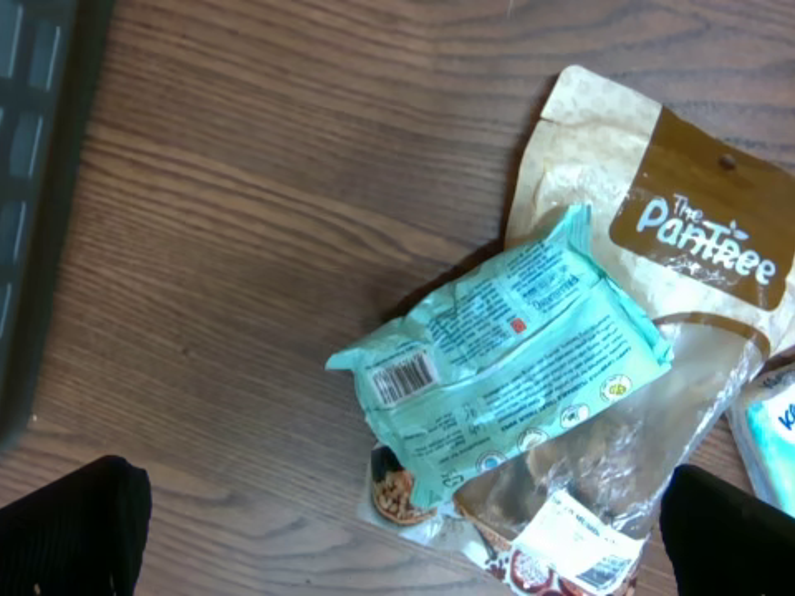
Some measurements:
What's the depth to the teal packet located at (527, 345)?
21.4 cm
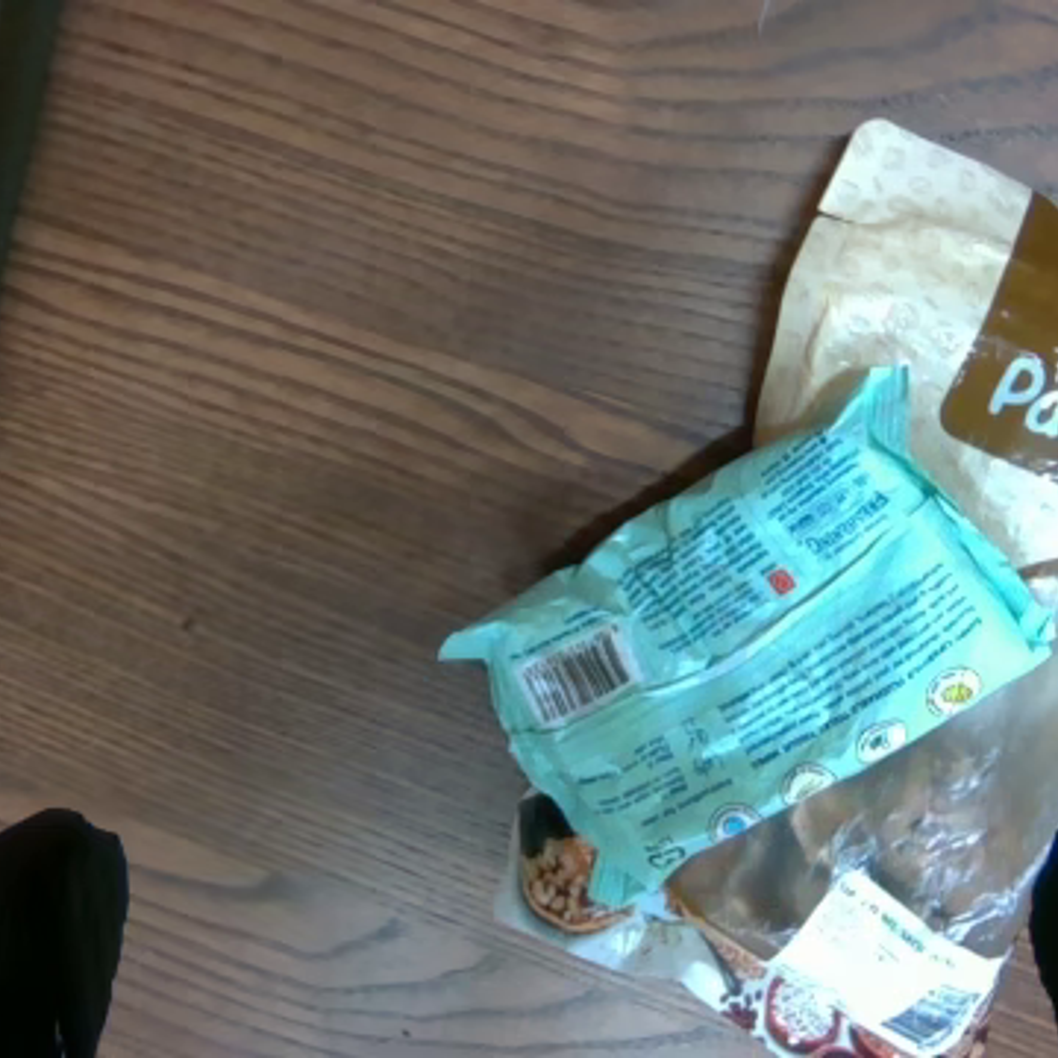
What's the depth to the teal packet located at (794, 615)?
21.4 cm
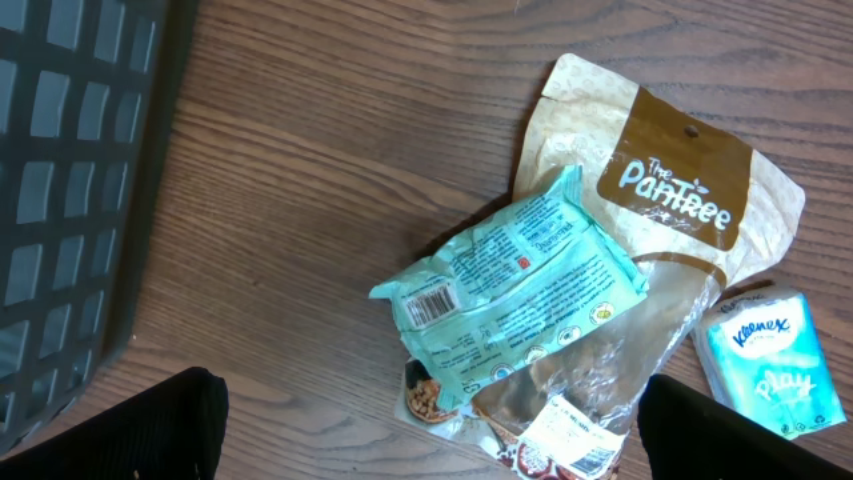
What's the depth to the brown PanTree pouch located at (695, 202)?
20.5 cm
